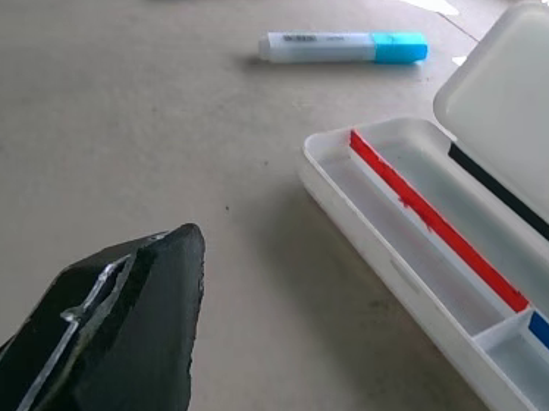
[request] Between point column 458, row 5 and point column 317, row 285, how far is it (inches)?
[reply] 12.8 in
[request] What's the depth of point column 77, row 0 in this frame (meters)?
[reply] 0.418 m
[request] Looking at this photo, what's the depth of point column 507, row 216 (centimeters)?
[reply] 26.9 cm
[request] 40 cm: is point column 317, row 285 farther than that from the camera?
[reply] no
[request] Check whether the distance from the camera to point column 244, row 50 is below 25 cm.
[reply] no
